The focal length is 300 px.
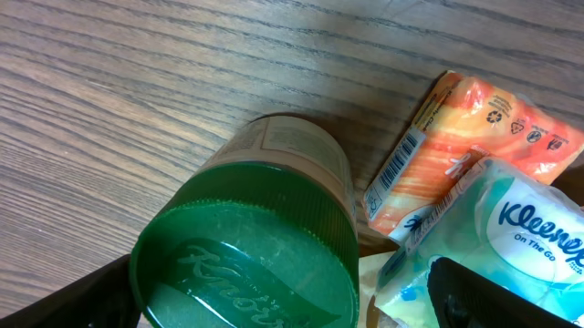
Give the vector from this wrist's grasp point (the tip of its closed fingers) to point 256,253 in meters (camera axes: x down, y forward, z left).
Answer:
(-0.012, -0.021, 0.008)

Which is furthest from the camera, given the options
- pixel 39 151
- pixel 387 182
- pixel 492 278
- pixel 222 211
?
pixel 39 151

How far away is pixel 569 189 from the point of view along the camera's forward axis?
13.7 cm

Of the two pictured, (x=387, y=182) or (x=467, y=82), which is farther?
(x=387, y=182)

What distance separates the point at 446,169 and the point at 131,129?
15.8 centimetres

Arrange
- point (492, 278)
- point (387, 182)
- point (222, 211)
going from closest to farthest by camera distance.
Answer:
point (222, 211) < point (492, 278) < point (387, 182)

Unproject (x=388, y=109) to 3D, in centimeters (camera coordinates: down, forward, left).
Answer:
(-2.5, 13.7, -4.6)

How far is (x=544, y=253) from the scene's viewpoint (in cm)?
9.6

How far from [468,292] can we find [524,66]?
0.101 meters

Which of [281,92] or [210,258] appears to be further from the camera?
[281,92]

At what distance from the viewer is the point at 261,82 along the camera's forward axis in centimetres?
14.2

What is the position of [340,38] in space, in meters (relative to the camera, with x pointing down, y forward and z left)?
(-0.054, 0.129, -0.022)

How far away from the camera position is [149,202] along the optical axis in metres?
0.180

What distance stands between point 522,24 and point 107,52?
0.187 m

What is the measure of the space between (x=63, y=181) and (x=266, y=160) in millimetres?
168

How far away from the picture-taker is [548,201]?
0.313 feet

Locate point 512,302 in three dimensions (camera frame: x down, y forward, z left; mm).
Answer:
(30, 64, -49)

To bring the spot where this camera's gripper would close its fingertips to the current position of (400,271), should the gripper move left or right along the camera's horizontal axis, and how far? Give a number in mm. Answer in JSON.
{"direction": "right", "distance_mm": 46}

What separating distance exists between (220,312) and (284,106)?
0.307ft

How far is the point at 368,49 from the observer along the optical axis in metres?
0.128

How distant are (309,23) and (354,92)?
0.036 metres

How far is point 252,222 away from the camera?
7.1cm

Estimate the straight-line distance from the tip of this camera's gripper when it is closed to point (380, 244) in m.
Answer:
0.088

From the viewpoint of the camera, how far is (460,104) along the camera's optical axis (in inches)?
4.25

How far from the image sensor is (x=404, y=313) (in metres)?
0.122

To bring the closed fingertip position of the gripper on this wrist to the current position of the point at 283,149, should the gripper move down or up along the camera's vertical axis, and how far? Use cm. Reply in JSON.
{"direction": "up", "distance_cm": 3.9}

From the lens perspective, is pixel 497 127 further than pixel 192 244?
Yes
